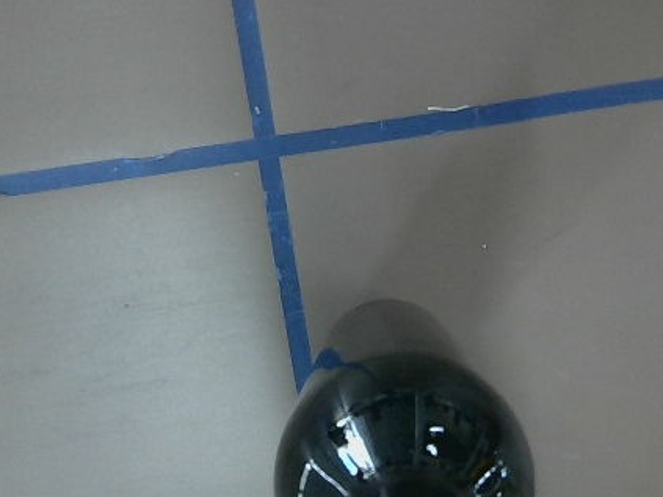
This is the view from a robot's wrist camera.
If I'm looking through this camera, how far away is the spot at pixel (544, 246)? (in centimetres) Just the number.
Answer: 35.0
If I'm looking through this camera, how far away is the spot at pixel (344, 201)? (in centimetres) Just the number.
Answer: 34.5
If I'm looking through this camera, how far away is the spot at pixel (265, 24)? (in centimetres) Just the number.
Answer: 32.9
